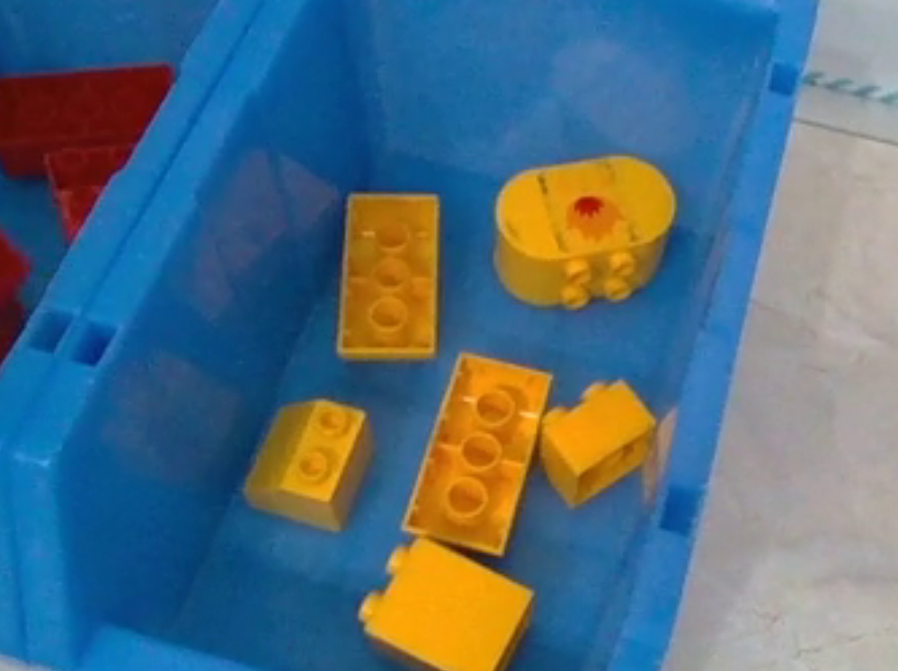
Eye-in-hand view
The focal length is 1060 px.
If you guide a person facing the camera toward the square yellow-orange four-stud brick at 311,462 by clock directions, with 12 straight ahead, is it closer to 3 o'clock or 9 o'clock?
=> 3 o'clock
If a cover slid in from the right edge of the image, would the square yellow-orange four-stud brick at 311,462 be hidden after or before the yellow brick at 449,615?
=> after
